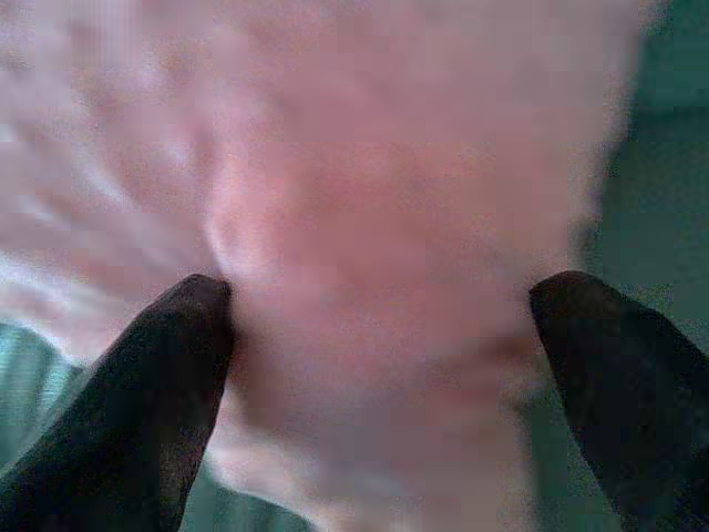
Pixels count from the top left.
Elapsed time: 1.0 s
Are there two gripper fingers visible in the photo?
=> Yes, two gripper fingers are visible, one on each side.
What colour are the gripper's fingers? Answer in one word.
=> Black
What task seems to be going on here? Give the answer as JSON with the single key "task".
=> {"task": "handling a soft-looking item with a gripper"}
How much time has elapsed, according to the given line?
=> The elapsed time is 1.0 s.
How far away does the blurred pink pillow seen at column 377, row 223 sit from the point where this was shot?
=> 9.0 cm
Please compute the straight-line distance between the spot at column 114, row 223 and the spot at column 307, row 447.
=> 6.5 cm
